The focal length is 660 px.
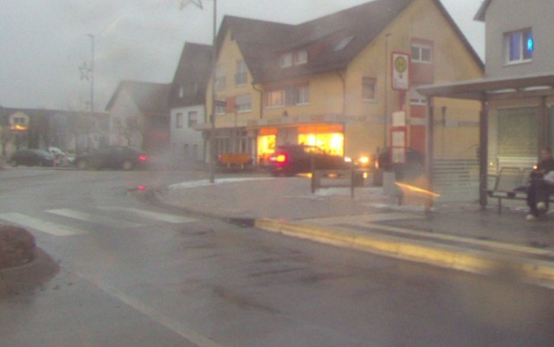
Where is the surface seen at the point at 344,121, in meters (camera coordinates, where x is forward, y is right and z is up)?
(40.20, 4.12, 3.10)

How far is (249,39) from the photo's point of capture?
54.9 meters

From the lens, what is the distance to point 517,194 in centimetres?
1121

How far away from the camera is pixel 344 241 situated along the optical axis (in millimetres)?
9348

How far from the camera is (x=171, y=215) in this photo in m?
14.6

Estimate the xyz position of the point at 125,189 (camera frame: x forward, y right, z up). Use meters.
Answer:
(24.05, -5.12, -0.50)

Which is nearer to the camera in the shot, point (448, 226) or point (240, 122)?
point (448, 226)

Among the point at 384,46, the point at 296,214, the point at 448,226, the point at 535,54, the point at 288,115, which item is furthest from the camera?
the point at 288,115

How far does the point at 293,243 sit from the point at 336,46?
36.3m

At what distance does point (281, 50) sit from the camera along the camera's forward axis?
181 ft

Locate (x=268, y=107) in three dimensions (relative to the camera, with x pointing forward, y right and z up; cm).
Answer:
(5065, -58, 486)

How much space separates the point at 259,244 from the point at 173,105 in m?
62.3

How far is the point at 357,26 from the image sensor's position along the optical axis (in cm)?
4607

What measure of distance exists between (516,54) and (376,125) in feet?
45.1

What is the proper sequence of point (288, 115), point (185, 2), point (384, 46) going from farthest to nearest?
1. point (288, 115)
2. point (384, 46)
3. point (185, 2)

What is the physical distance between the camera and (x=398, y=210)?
13167mm

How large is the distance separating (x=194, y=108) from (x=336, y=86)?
27561mm

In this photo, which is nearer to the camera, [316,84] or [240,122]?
[316,84]

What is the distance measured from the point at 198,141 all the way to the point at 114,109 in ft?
71.6

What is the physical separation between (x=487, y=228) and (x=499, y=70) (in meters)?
19.3

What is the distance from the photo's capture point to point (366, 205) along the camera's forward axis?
1459 centimetres

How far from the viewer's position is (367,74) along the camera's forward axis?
1611 inches

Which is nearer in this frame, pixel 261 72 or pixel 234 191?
pixel 234 191
